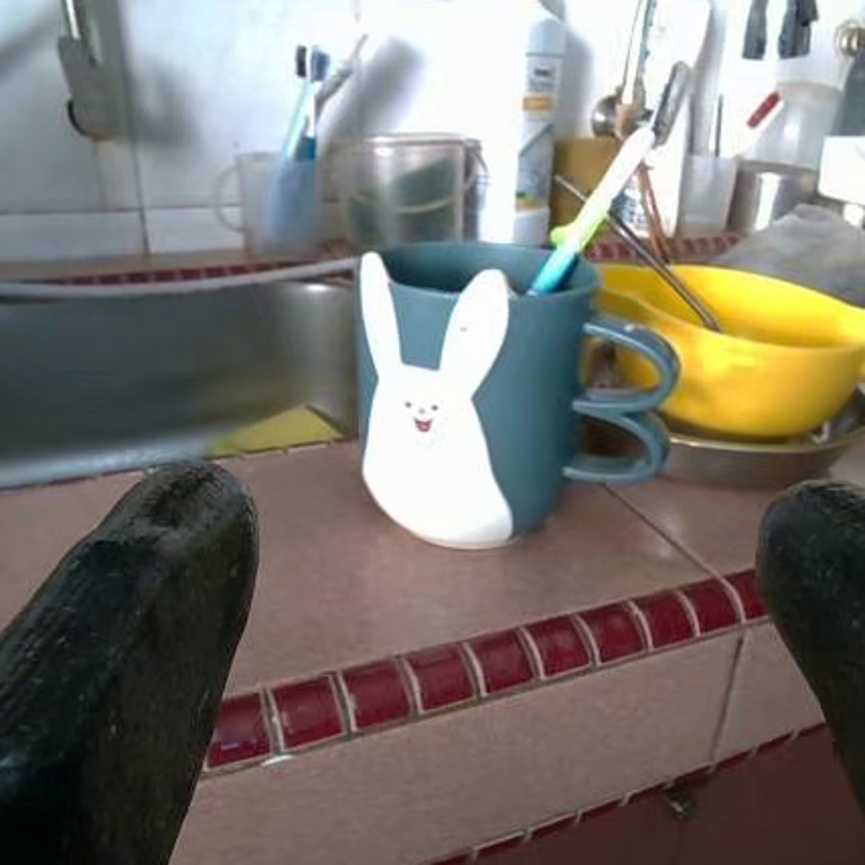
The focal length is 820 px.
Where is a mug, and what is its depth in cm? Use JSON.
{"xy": [473, 398], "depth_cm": 24.5}
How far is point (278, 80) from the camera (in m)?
0.659
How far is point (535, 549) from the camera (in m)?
0.289
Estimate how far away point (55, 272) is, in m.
0.605
